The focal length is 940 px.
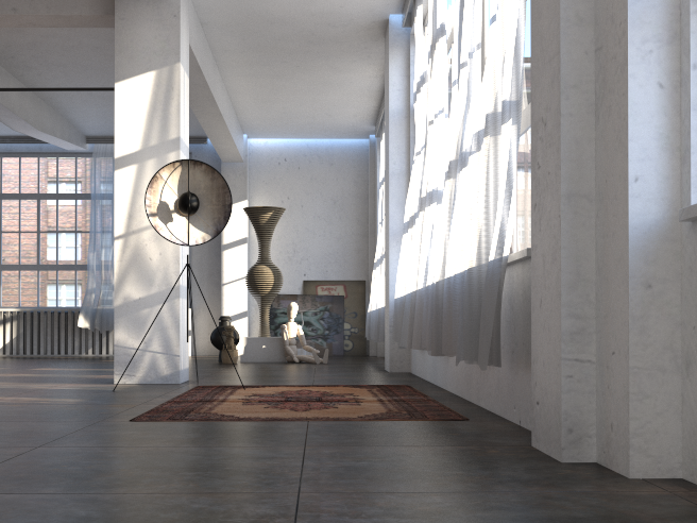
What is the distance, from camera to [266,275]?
1397 centimetres

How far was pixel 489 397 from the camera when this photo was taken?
5560 mm

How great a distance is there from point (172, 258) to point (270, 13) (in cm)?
352

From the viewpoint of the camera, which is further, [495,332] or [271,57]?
[271,57]

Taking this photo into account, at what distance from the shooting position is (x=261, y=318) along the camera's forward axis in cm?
1414

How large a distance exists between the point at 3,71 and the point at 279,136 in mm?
5622

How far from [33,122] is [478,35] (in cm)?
969

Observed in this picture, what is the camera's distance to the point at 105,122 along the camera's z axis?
1597 centimetres

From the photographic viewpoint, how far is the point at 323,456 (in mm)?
3549

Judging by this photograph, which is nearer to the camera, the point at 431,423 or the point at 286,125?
the point at 431,423

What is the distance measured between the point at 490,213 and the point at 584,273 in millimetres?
1414

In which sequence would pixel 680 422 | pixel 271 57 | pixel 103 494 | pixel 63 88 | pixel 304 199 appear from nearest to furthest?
pixel 103 494 < pixel 680 422 < pixel 63 88 < pixel 271 57 < pixel 304 199

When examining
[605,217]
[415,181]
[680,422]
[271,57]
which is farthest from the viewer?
[271,57]

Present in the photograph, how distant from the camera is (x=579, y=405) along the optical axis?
3.41 m

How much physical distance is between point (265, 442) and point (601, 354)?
58.2 inches

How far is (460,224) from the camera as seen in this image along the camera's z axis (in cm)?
542

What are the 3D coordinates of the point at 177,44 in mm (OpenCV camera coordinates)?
(-1533, -1943, 8547)

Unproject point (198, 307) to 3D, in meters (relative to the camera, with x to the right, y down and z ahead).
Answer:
(-2.77, 0.85, 17.26)

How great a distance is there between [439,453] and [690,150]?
4.77 feet

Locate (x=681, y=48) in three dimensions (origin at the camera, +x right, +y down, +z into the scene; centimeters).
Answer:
(108, -69, 312)

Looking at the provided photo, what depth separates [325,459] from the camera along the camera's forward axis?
3460 millimetres

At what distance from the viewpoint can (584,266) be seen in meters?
3.45

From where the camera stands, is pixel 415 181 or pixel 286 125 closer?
pixel 415 181
